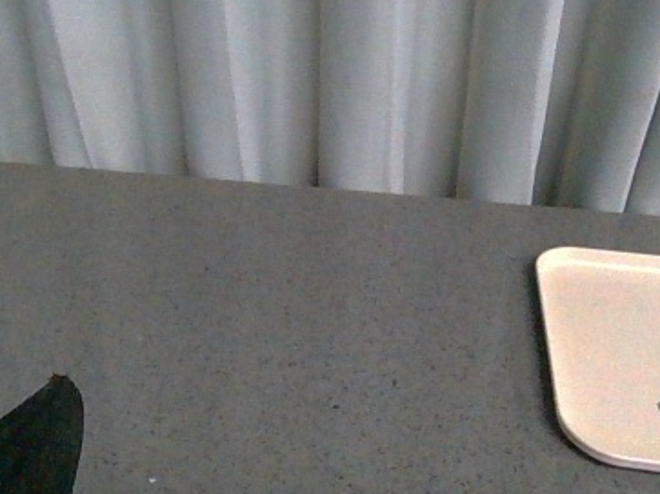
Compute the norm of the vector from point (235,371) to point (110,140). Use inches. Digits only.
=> 13.3
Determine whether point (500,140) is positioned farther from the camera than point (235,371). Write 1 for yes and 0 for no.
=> 1
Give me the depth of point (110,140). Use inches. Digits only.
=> 27.6
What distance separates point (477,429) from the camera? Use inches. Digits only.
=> 16.8
